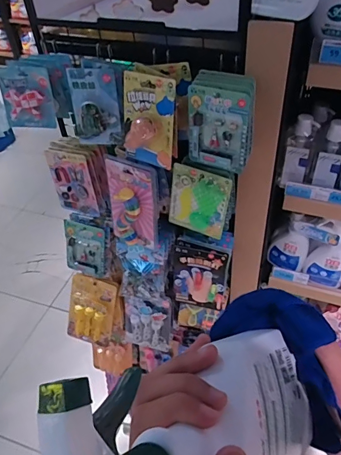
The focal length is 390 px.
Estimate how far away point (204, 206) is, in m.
0.81
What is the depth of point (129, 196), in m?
0.82
